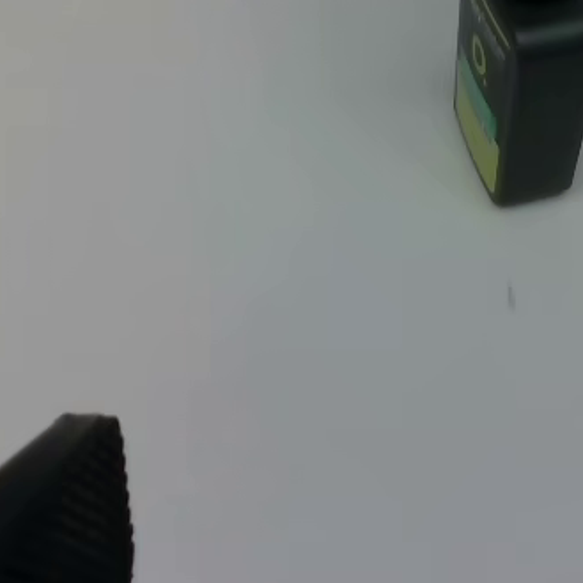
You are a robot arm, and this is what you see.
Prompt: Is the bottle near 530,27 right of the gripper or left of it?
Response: Easy: right.

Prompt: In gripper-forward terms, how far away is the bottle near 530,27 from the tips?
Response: Roughly 23.9 centimeters.

